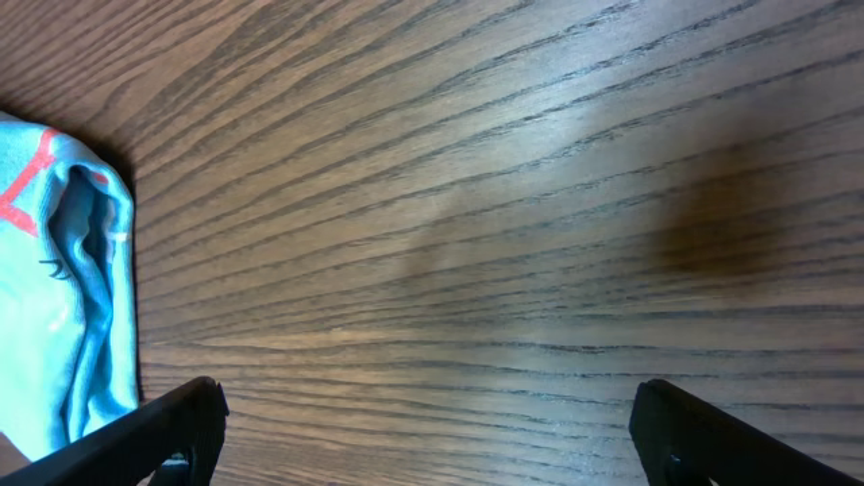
Operator check: the blue cloth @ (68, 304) left or right of TCP? Reply in plain English.
To grasp the blue cloth, the jaws have to slide left.

fingertips to the blue cloth, forward component along the approach axis only? Report lengths in m. Reply in plain English.
Moving straight along its axis, the tool tip reaches the level of the blue cloth after 0.101 m.

